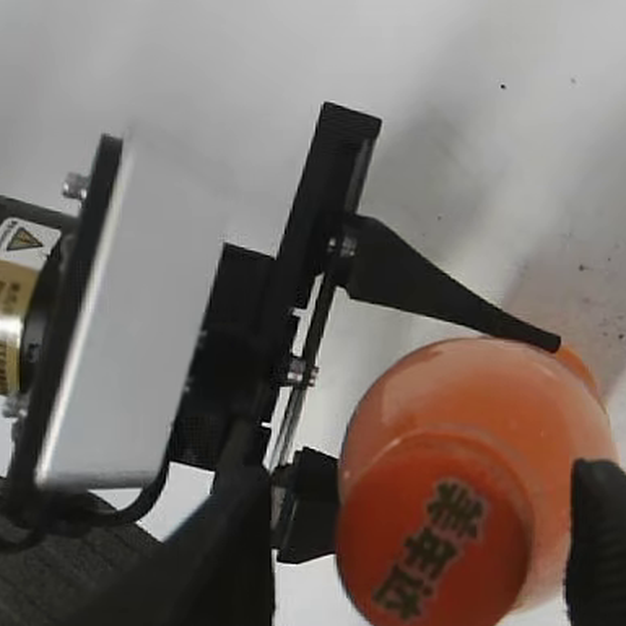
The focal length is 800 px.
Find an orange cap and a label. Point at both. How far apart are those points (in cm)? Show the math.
Orange cap: at (434, 519), depth ≈ 11.4 cm
Label: at (20, 247), depth ≈ 21.6 cm
Offset in the image plane ≈ 12.3 cm
Depth offset = 21.6 - 11.4 = 10.2 cm
Straight-line distance = sqrt(offset in the image plane^2 + depth offset^2) = sqrt(12.3^2 + 10.2^2) = 16.0 cm
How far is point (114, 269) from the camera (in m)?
0.152
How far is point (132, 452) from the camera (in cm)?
16.0
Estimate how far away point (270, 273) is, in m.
0.224
